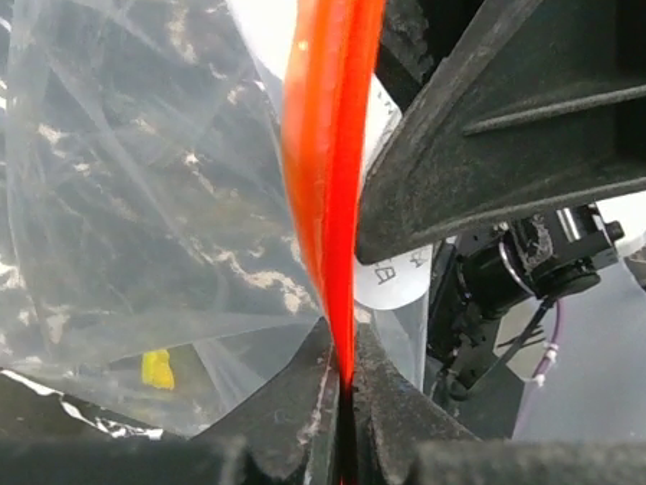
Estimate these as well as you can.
<question>So how far away from us is point <620, 148> in this picture? Use cm.</question>
<answer>15.3cm</answer>
<question>How far does the camera sit from point <488, 202>? Use cm.</question>
<answer>14.4cm</answer>
<question>Give me the depth of point <558, 58>. Use cm.</question>
<answer>13.9cm</answer>
<question>How far back from the lens is point <157, 419>? Use cm.</question>
<answer>34.9cm</answer>
